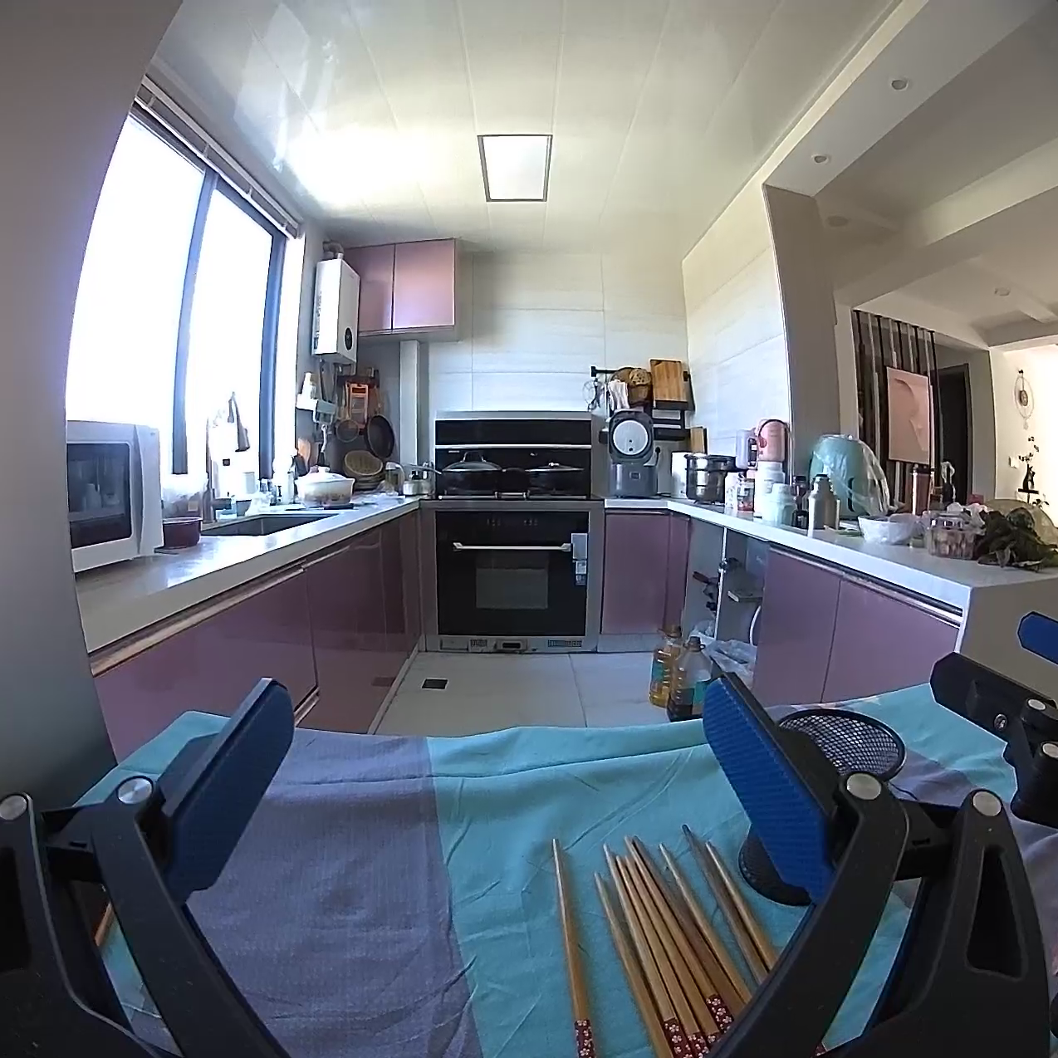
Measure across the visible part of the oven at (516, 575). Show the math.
True size ≈ 81.9 cm
Opposite edges: (435, 575), (601, 576)
Apparent size = √((601 − 435)² + (576 − 575)²) = 166 px
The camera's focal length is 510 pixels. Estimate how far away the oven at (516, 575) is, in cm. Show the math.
Depth = focal length × true size / apparent size = 510 × 81.9 / 166 = 251.6 cm
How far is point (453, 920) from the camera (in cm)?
21.7
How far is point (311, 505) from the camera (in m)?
1.986
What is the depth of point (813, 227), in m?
1.580
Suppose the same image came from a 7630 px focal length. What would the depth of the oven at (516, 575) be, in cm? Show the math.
Depth = focal length × true size / apparent size = 7630 × 81.9 / 166 = 3764.4 cm
